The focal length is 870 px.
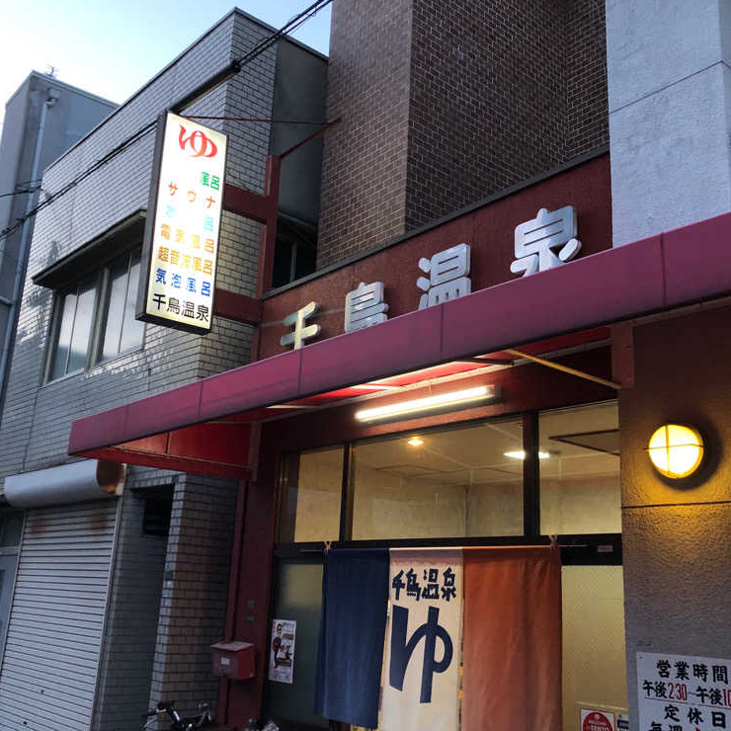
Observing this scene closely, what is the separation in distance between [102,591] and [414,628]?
5.69 metres

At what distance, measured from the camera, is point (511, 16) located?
12.7 meters

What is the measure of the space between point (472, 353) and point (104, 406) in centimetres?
860

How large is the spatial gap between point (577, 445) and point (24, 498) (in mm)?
9688

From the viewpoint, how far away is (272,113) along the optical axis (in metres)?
12.2

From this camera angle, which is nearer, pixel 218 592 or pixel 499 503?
pixel 499 503

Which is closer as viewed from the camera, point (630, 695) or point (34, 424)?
point (630, 695)

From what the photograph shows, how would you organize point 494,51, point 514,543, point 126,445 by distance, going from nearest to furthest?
point 514,543
point 126,445
point 494,51

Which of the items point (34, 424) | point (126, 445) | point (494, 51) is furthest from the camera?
point (34, 424)

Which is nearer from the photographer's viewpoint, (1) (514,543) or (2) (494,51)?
(1) (514,543)

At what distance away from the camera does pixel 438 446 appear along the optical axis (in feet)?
27.1

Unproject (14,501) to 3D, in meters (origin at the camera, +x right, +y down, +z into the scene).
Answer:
(-5.59, 2.16, 13.87)

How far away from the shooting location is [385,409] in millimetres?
8559

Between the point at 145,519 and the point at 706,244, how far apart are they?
29.5 ft

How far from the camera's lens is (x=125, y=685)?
10964 millimetres

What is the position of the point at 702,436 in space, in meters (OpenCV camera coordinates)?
(2.17, 0.45, 5.63)

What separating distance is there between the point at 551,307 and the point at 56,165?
1363 centimetres

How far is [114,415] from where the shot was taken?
8.74 meters

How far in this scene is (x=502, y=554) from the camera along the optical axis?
22.9 feet

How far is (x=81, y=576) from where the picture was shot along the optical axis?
1215 cm

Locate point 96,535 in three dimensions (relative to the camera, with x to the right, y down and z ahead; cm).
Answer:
(-374, 237, 1212)

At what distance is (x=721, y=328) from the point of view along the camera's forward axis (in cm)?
572

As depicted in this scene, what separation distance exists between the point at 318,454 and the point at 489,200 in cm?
336
